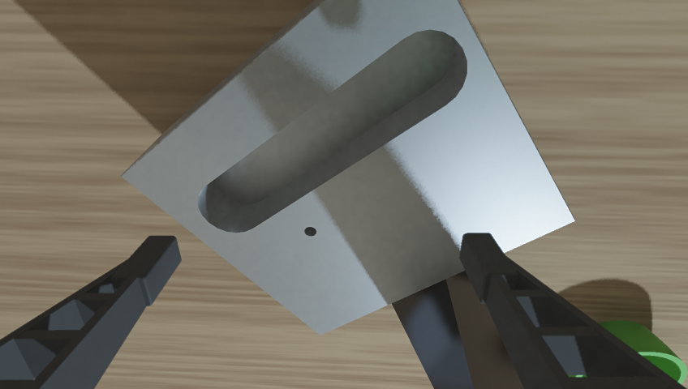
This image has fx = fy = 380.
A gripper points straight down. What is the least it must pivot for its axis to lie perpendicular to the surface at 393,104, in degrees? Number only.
0

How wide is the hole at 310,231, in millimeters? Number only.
6

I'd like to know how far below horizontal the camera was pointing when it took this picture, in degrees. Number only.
56

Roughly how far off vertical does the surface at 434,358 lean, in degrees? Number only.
0

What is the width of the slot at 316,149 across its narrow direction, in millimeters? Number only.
31

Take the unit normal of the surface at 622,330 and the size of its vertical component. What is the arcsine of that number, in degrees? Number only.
13

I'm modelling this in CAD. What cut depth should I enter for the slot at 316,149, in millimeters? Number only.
25

